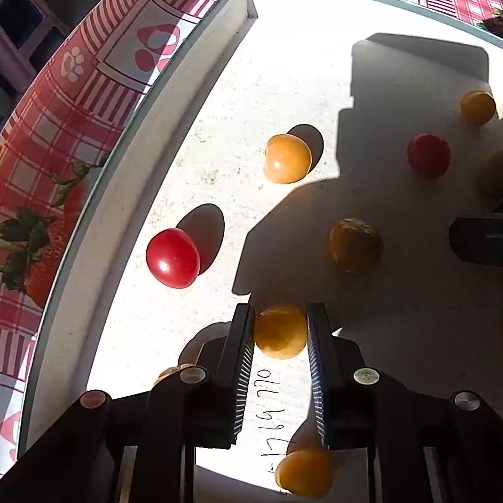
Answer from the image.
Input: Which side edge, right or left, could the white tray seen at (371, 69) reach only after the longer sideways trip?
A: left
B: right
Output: A
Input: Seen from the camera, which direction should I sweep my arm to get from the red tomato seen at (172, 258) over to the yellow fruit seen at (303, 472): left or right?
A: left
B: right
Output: B
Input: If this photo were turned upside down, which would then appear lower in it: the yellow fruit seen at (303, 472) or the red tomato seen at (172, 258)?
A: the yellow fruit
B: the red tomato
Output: B
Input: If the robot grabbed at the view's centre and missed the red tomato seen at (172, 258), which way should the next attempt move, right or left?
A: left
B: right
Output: A
